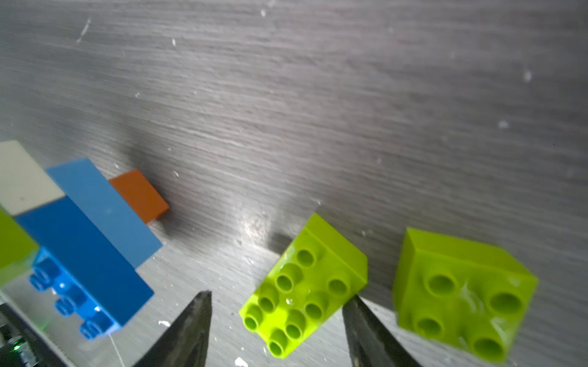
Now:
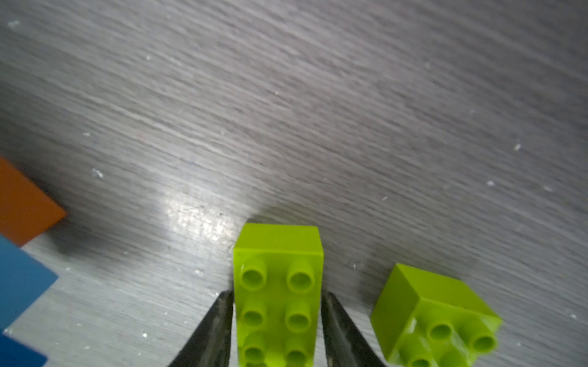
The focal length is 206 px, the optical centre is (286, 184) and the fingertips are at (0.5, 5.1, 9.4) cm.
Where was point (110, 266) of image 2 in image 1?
[191, 242]
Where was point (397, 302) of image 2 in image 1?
[404, 263]
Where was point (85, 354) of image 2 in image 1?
[176, 309]
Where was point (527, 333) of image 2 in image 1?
out of view
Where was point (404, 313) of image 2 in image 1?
[406, 271]
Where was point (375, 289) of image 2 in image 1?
[390, 258]
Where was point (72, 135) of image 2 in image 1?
[162, 151]
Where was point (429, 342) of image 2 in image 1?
[431, 297]
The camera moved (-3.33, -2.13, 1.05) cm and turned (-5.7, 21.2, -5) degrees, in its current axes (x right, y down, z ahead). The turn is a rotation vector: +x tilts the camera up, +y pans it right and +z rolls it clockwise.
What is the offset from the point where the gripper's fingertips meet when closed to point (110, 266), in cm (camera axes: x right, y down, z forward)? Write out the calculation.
Match in image 1: (191, 242)
Lens distortion: small
With the camera's turn undone = (191, 242) rotated by (5.7, -21.2, 5) degrees = (72, 220)
Shift in y = 220 − 266 = -46 px
Pixels from centre = 220 − 184 = 36 px
Depth = (focal length × move down − pixels from centre × move ahead) ÷ shift = (206 × (-2.13) − 36 × 1.05) ÷ (-46) = (-438.78 − 37.8) ÷ (-46) = -476.58 ÷ (-46) = 10.4 cm
Right of the camera ≈ -8.9 cm
Down from the camera ≈ 3.9 cm
From the fingertips = (right, down, depth) − fingertips = (-8.9, 3.9, 10.4) − (0.5, 5.1, 9.4) = (-9.4, -1.2, 1.0) cm
If I closed now, would that point be between the fingertips? no
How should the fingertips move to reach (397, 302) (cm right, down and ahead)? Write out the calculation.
Match in image 1: (404, 263)
Lens distortion: small
With the camera's turn undone = (404, 263) rotated by (5.7, -21.2, 5) degrees = (310, 238)
Shift in x = 310 − 397 = -87 px
Pixels from centre = 310 − 286 = 24 px
Depth = (focal length × move right − pixels from centre × move ahead) ÷ shift = (206 × (-3.33) − 24 × 1.05) ÷ (-87) = (-685.98 − 25.2) ÷ (-87) = -711.18 ÷ (-87) = 8.2 cm
Right of the camera ≈ 4.4 cm
Down from the camera ≈ 4.4 cm
From the fingertips = (right, down, depth) − fingertips = (4.4, 4.4, 8.2) − (0.5, 5.1, 9.4) = (3.9, -0.7, -1.2) cm
If I closed now, would that point be between the fingertips? maybe
